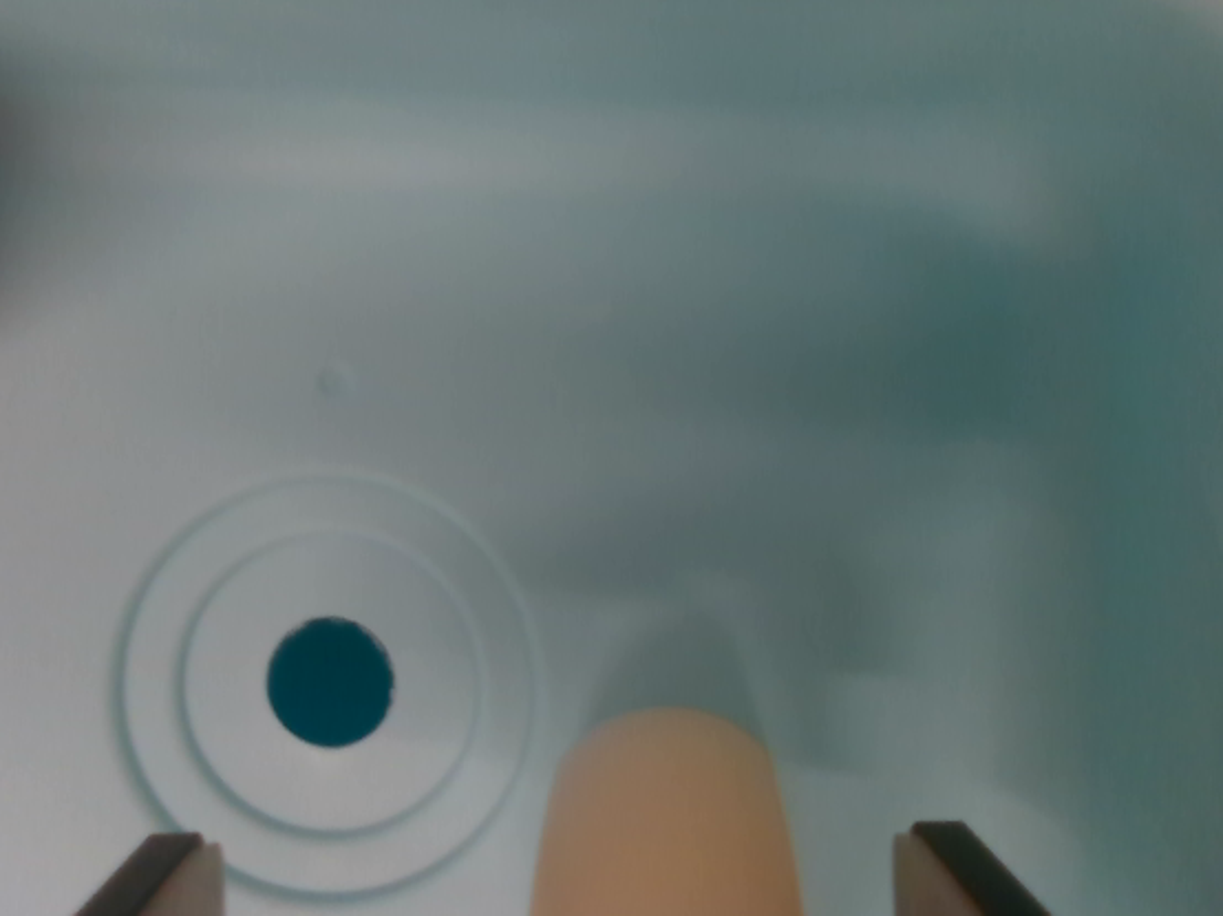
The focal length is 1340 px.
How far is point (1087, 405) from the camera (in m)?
0.174
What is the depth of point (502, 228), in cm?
18.6
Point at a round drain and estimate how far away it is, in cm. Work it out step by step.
Pixel: (327, 674)
Endpoints: (122, 685), (533, 685)
Apparent span = 533 - 122 = 411 px
Real span ≈ 5.8 cm
Depth = focal length · real span / apparent span = 1340 · 5.8 / 411 = 18.9 cm
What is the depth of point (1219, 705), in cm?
13.9
